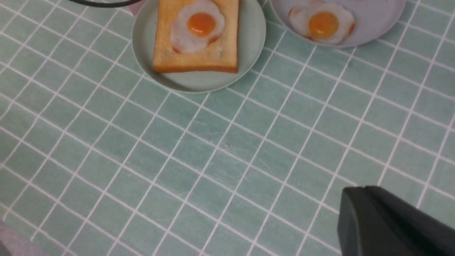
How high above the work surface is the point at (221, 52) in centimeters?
2.3 centimetres
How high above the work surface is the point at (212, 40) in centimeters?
2.3 centimetres
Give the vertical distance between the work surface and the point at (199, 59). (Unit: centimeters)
2.0 centimetres
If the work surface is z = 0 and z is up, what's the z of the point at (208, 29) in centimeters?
2.6 centimetres
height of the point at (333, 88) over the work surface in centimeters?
0.0 centimetres
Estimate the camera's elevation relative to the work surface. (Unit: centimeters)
40.1 centimetres
